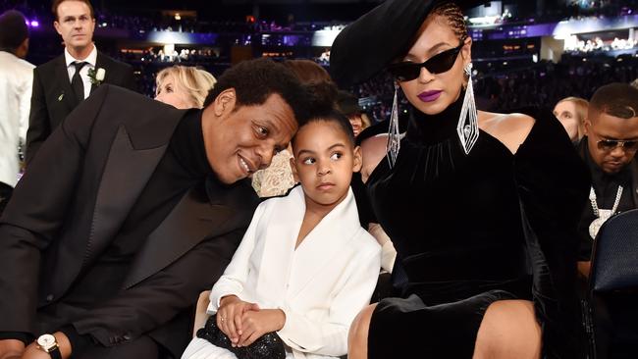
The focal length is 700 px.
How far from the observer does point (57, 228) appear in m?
2.35

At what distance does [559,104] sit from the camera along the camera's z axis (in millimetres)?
5262

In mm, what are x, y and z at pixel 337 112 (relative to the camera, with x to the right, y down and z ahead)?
(66, -245, 2551)

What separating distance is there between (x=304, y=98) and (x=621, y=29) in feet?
114

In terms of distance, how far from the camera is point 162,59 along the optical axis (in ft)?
101

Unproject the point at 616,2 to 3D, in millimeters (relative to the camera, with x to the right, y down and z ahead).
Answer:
(13664, -8126, 32125)

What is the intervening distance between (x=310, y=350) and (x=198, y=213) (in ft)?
2.04

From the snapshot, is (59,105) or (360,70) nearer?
(360,70)

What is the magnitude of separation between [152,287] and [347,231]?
68cm

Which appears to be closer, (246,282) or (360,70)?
(360,70)

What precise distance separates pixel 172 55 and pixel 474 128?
105 ft

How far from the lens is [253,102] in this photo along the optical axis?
2.44 metres

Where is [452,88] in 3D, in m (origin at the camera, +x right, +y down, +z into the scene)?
(0.41, -0.28, 2.13)

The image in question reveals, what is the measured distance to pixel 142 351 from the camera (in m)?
2.26

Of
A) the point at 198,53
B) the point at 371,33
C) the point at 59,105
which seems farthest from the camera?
the point at 198,53

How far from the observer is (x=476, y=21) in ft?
131

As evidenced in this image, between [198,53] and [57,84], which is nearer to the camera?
[57,84]

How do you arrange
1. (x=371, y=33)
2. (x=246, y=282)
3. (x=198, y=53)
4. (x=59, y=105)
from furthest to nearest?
(x=198, y=53) > (x=59, y=105) > (x=246, y=282) > (x=371, y=33)

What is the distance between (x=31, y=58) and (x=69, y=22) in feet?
69.5

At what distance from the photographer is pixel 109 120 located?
2.42m

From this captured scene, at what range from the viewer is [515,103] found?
22.0m

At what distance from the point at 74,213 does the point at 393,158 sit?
3.61 ft

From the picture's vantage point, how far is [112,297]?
234 centimetres
